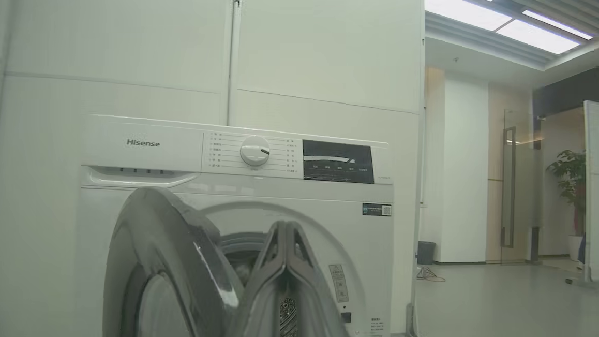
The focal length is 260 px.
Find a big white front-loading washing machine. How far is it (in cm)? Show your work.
Pixel: (249, 177)
Edges: (77, 243), (391, 252)
Span in pixels = sqrt((391 - 77)^2 + (252 - 243)^2) = 314 px
Actual span: about 56.1 cm
Distance = focal length * actual span / span in pixels = 260 * 56.1 / 314 = 46.5 cm
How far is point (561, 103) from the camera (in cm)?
278.5
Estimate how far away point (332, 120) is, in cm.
109.5
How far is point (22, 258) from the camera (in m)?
0.92
